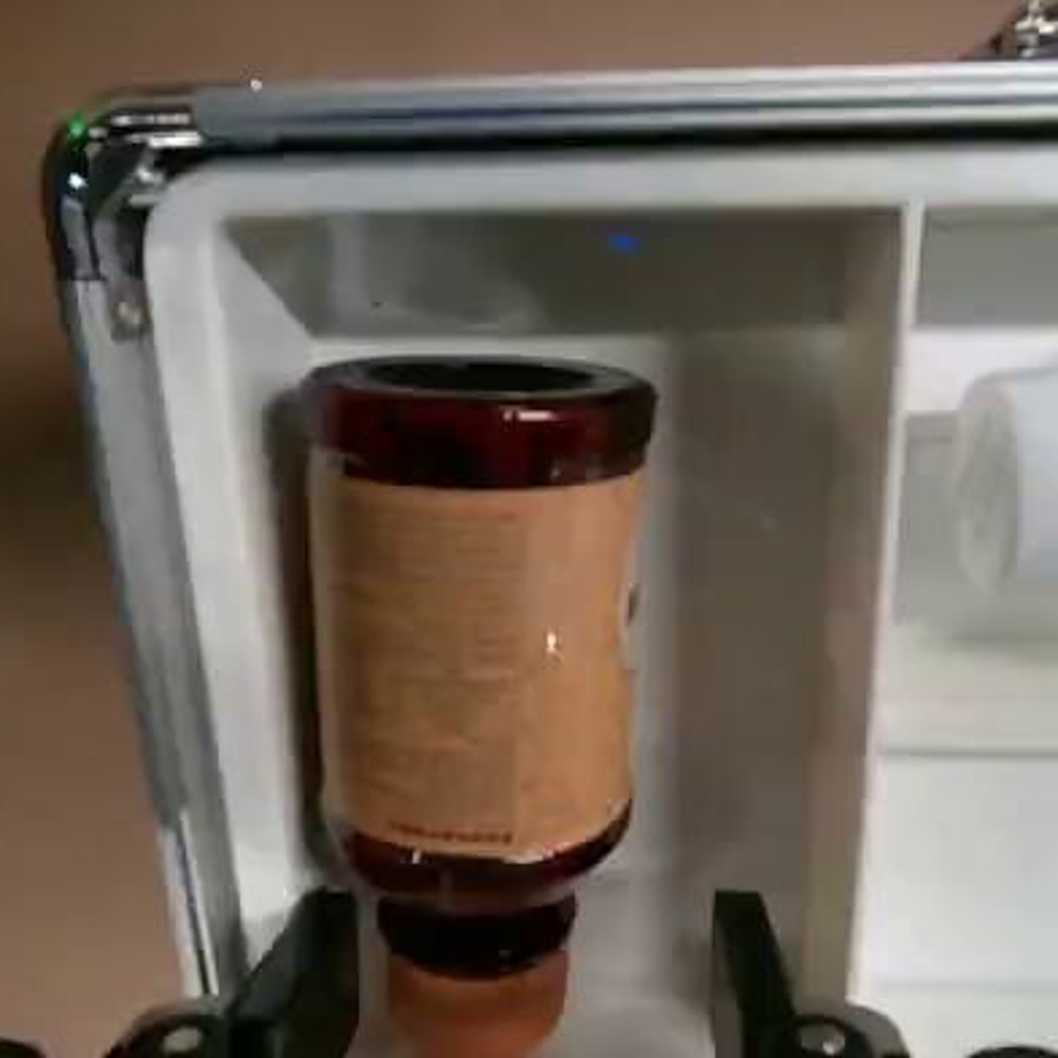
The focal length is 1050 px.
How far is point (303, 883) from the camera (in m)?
0.152
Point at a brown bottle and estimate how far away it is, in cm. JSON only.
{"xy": [473, 481], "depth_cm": 11.7}
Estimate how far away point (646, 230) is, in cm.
14.5
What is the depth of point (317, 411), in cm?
12.4
